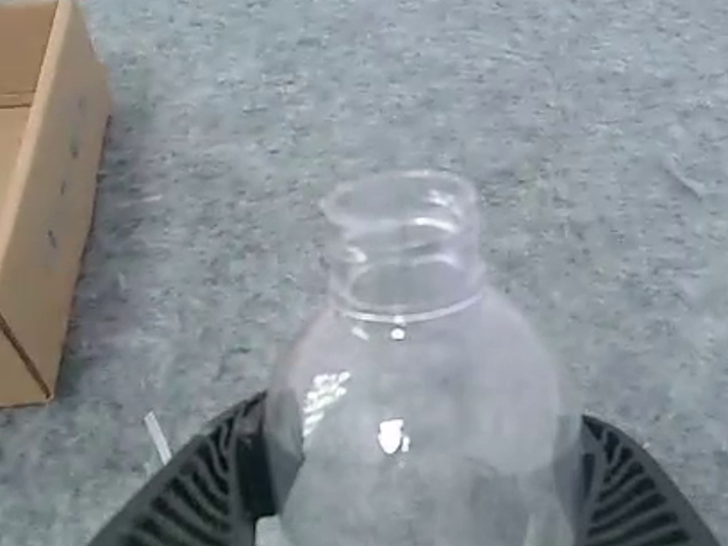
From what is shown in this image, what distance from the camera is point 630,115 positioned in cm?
36.2

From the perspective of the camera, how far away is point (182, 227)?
12.98 inches

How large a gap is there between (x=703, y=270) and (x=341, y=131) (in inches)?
6.57

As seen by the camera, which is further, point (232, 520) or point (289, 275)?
point (289, 275)

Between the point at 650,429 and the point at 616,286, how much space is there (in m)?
0.061

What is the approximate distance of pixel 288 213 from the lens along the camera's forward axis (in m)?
0.331

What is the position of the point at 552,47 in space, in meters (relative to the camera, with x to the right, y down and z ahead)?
(0.095, -0.114, 0.400)

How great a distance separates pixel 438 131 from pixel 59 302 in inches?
6.79

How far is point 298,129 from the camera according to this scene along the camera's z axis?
14.43 inches

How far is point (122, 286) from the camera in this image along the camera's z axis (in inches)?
12.23

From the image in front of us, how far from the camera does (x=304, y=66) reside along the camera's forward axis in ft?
1.308

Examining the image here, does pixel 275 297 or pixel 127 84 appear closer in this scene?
pixel 275 297

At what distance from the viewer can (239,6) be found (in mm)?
437

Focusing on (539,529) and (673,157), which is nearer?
(539,529)

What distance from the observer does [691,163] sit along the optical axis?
33.9 centimetres

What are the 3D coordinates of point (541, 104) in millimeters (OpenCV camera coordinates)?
(83, -79, 370)

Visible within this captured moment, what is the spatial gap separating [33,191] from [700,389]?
23.0 centimetres

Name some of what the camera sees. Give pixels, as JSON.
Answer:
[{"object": "clear bottle", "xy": [398, 409]}]
